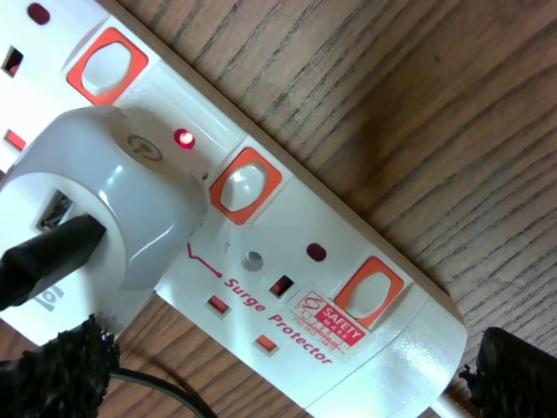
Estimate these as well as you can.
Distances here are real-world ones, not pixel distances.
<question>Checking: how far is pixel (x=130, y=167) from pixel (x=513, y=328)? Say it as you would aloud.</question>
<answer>One hundred fifty millimetres</answer>
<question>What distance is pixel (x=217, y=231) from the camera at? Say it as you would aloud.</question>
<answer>One hundred twenty-three millimetres</answer>
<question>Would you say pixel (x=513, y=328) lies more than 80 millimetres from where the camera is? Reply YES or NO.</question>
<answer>YES</answer>
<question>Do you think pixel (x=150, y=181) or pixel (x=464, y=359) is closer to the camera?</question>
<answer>Pixel (x=150, y=181)</answer>
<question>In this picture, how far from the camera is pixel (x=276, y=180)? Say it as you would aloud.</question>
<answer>One hundred nineteen millimetres</answer>
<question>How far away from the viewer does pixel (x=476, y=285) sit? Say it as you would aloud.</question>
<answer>One hundred forty-one millimetres</answer>
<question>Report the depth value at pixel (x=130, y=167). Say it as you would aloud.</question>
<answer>Eighty-eight millimetres</answer>
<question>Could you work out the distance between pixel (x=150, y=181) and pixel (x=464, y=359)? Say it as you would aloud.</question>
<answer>One hundred forty-two millimetres</answer>
